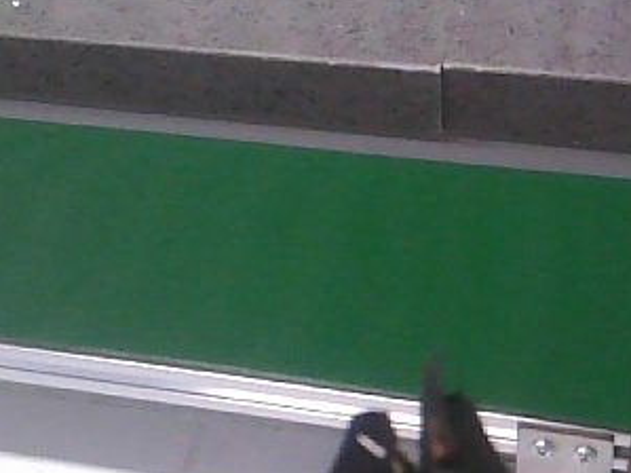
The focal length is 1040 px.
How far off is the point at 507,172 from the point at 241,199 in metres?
0.12

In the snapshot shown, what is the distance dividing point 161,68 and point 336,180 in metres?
0.13

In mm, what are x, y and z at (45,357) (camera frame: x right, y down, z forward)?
(-103, 46, 411)

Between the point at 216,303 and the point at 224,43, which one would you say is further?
the point at 224,43

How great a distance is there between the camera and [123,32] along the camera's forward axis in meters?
0.56

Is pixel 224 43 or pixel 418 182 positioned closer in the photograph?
pixel 418 182

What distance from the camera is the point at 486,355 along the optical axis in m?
0.39

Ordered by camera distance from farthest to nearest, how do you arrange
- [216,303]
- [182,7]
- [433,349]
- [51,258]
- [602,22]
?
[182,7], [602,22], [51,258], [216,303], [433,349]

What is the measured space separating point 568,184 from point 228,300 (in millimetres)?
161

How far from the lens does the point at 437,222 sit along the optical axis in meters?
0.45

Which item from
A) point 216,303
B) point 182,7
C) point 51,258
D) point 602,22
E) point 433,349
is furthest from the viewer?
point 182,7

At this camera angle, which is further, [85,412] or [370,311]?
[85,412]

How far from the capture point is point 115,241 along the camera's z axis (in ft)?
1.50

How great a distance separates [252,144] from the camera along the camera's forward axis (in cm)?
50.6

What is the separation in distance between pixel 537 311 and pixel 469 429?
306 mm

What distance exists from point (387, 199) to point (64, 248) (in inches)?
5.55

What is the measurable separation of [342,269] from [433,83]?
5.13 inches

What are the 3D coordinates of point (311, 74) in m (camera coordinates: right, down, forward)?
(-0.002, -0.083, 0.530)

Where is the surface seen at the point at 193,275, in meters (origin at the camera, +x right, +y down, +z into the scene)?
(-0.050, 0.016, 0.436)

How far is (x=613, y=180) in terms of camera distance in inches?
18.17

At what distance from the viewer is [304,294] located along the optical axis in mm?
422

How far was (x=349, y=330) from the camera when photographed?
1.324 feet

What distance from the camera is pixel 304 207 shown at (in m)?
0.47
